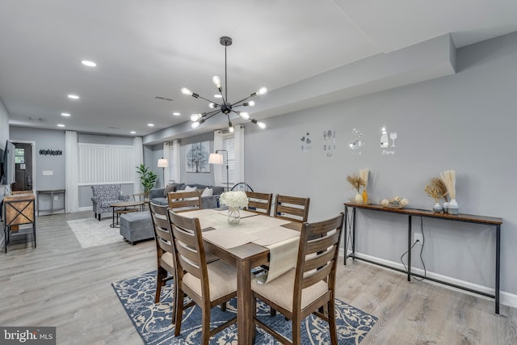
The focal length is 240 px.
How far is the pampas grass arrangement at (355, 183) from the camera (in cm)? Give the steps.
Opposite edges: (348, 175), (362, 191)
Actual size: about 29.3 cm
Apparent size = sqrt((362 - 348)^2 + (191 - 175)^2) = 21 px
Distance from the camera = focal length * actual size / apparent size = 240 * 29.3 / 21 = 334.9 cm
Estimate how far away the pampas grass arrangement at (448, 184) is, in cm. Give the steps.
Opposite edges: (449, 170), (449, 199)
Actual size: about 30.9 cm
Apparent size = 199 - 170 = 29 px
Distance from the camera = focal length * actual size / apparent size = 240 * 30.9 / 29 = 255.7 cm
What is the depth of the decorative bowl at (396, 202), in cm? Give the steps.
Opposite edges: (380, 202), (408, 202)
Actual size: about 34.2 cm
Apparent size = 408 - 380 = 28 px
Distance from the camera = focal length * actual size / apparent size = 240 * 34.2 / 28 = 293.1 cm
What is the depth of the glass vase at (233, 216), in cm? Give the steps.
Opposite edges: (234, 207), (234, 225)
Actual size: about 18.1 cm
Apparent size = 225 - 207 = 18 px
Distance from the camera = focal length * actual size / apparent size = 240 * 18.1 / 18 = 241.3 cm
